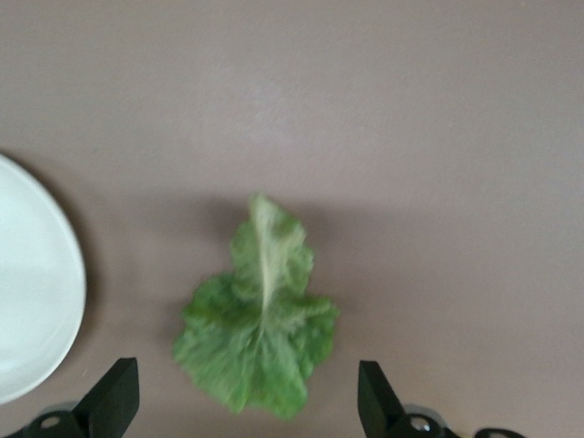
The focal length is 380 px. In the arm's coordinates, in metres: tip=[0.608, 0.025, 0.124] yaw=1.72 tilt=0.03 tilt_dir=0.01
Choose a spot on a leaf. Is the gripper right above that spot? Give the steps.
Leaf: at (256, 335)
Going straight down, the gripper lands at: (261, 294)
Error right in the image ≈ -0.005 m
Error up in the image ≈ -0.033 m
Image right, in the arm's axes = (cos(yaw), sin(yaw)) = (cos(1.72), sin(1.72)) = (-0.149, 0.989)
Image up, in the arm's axes = (-sin(yaw), cos(yaw)) = (-0.989, -0.149)
Move = error right · image right + error up · image up = -0.005 · (-0.149, 0.989) + (-0.033) · (-0.989, -0.149) = (0.033, 0.000) m
New position = tip + move = (0.608, 0.025) + (0.033, 0.000) = (0.641, 0.025) m
Length of the move = √(0.033² + 0.000²) = 0.033 m
Lined up (within 0.02 m)? 0.033 ≥ 0.02, so no
